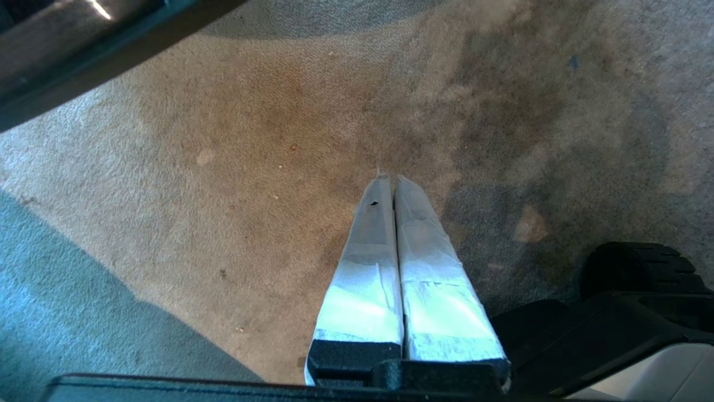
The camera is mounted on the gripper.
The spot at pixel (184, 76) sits 45.1 cm from the camera.
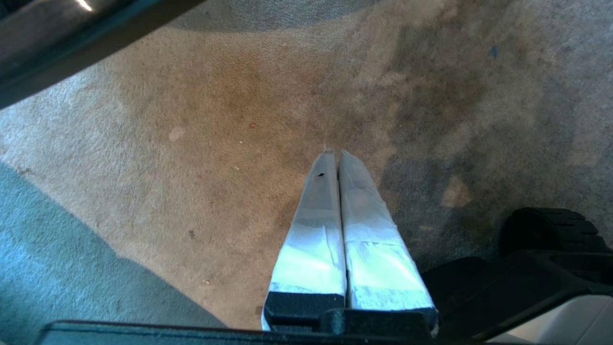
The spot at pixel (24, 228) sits 52.4 cm from the camera.
